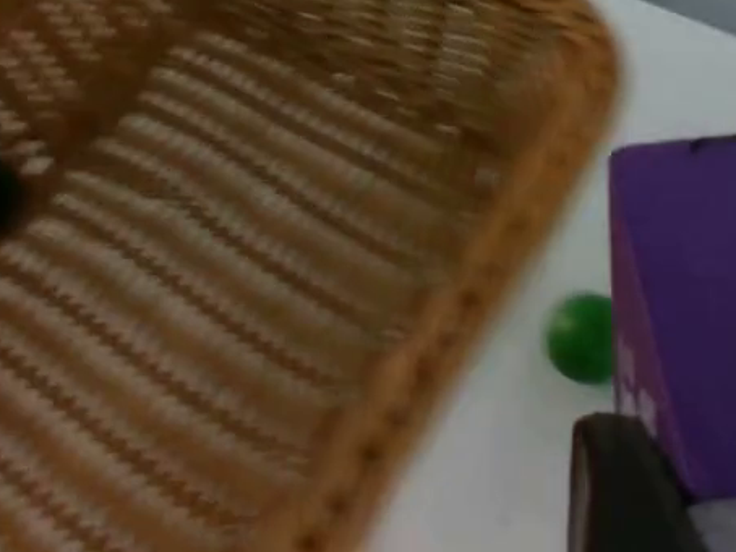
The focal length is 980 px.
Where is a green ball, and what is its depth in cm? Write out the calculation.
Position in the image: (579, 332)
Endpoints: (580, 295), (580, 381)
Apparent span = 381 - 295 = 86 px
Physical span ≈ 4.2 cm
Depth = focal length · physical span / apparent span = 980 · 4.2 / 86 = 47.9 cm
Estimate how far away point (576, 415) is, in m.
0.49
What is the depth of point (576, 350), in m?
0.47
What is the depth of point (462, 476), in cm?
47.6
